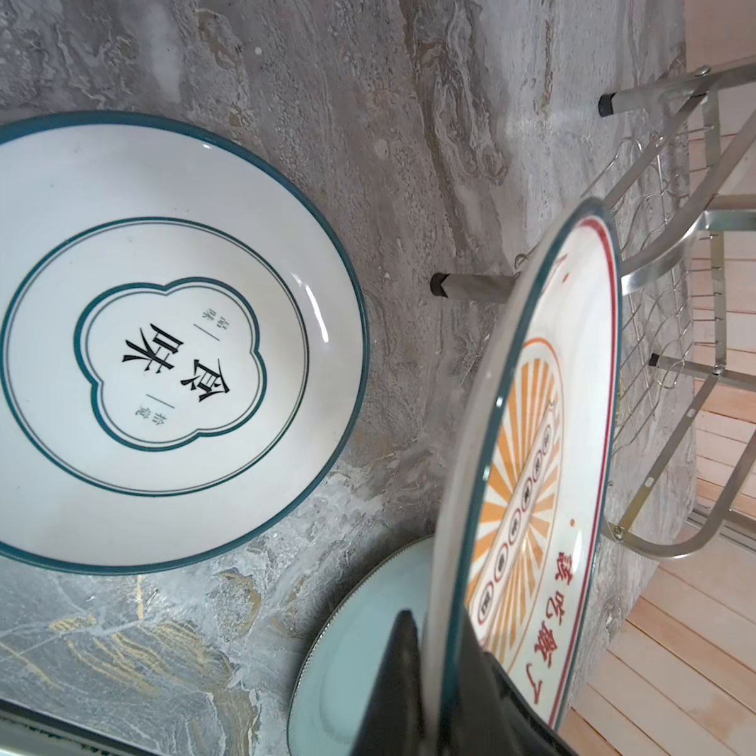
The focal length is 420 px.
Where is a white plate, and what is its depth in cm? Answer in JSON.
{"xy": [105, 329], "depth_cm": 19.3}
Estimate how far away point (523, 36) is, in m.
0.302
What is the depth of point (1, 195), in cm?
15.4
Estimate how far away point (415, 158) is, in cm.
27.5
